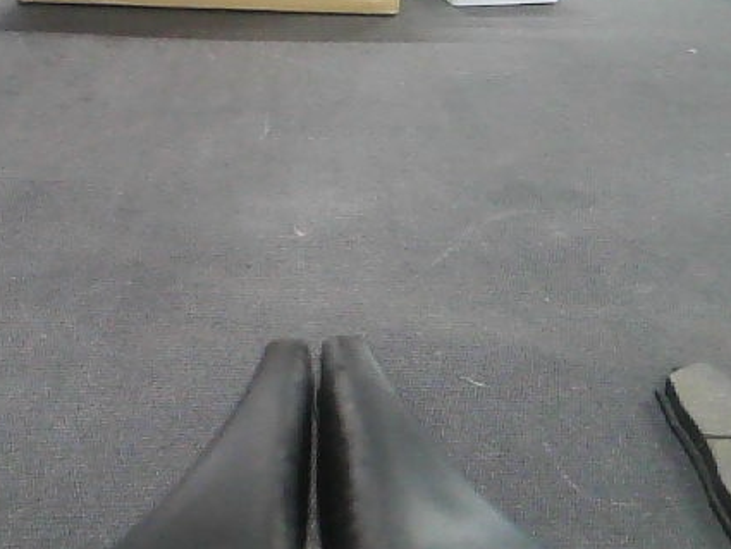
I want to know how far point (518, 265) is from point (393, 11).
Options: 0.28 meters | 0.58 meters | 1.20 meters | 2.51 meters
0.58 meters

I want to know how far point (587, 522) is from point (181, 200).
Options: 0.10 meters | 0.32 meters | 0.17 meters | 0.05 meters
0.32 meters

I want to know how far point (716, 71) is from point (14, 491).
Options: 1.15 meters | 0.75 meters
0.75 meters

Quick one: depth of point (518, 265)?
Options: 0.49 meters | 0.23 meters
0.49 meters

Are the camera and point (393, 11) separated by more than 2 meters?
Options: Yes | No
No

Depth of point (587, 522) from the viewer?
Options: 0.16 meters | 0.07 meters | 0.33 meters
0.33 meters

Tell me how far into the scene point (716, 71) sits, measured from the camera.
Options: 0.83 meters | 0.54 meters
0.83 meters

What depth does the camera see point (14, 491) at?
Options: 0.33 meters | 0.07 meters | 0.15 meters | 0.72 meters
0.33 meters

